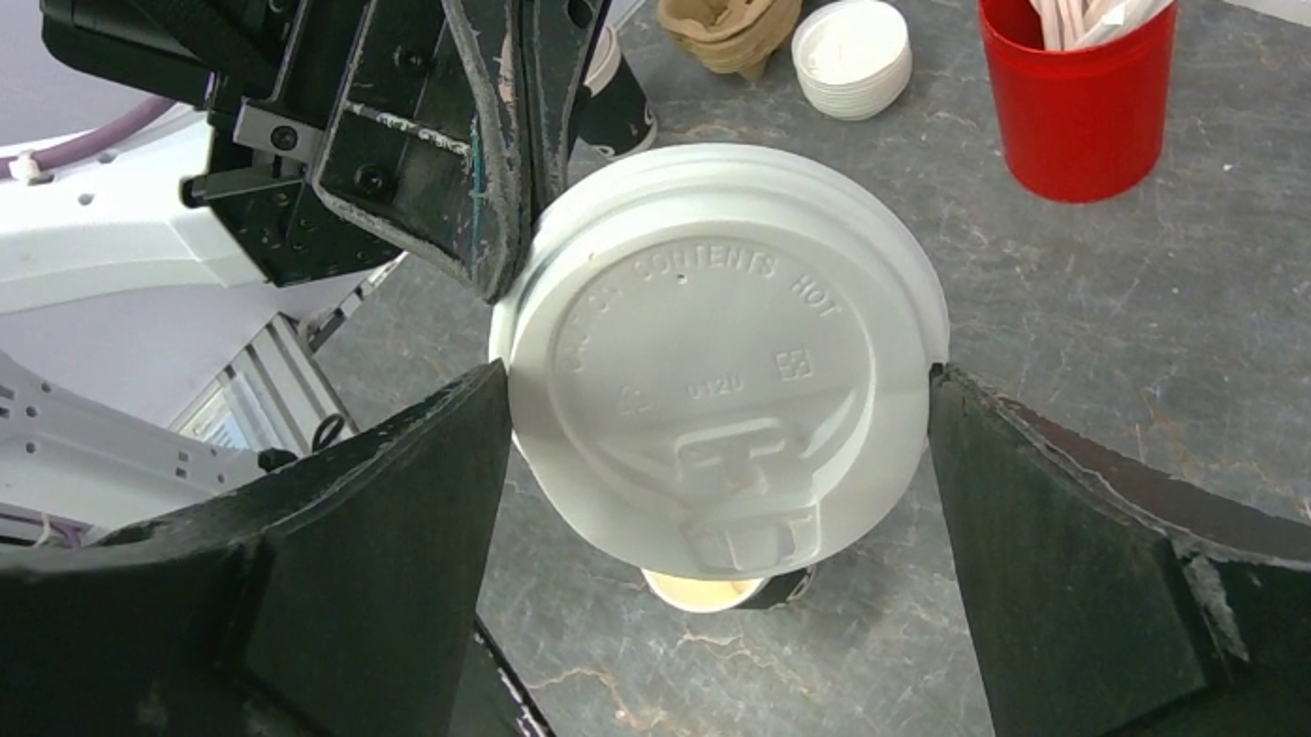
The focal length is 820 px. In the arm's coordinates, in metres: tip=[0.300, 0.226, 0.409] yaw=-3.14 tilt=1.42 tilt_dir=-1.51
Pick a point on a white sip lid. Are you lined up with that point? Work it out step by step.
White sip lid: pixel (721, 328)
Where the gripper would land if it went straight down: (717, 379)
Error right in the image ≈ 0.005 m
Error up in the image ≈ 0.005 m
Image right, in the arm's axes = (cos(yaw), sin(yaw)) = (cos(-3.14), sin(-3.14)) = (-1.000, -0.002)
Image up, in the arm's axes = (-sin(yaw), cos(yaw)) = (0.002, -1.000)
Move = error right × image right + error up × image up = 0.005 × (-1.000, -0.002) + 0.005 × (0.002, -1.000) = (-0.005, -0.005) m
Target = tip + move = (0.300, 0.226) + (-0.005, -0.005) = (0.295, 0.221) m
Length of the move = √((-0.005)² + (-0.005)²) = 0.007 m
Lined up (within 0.02 m)? 0.007 < 0.02, so yes
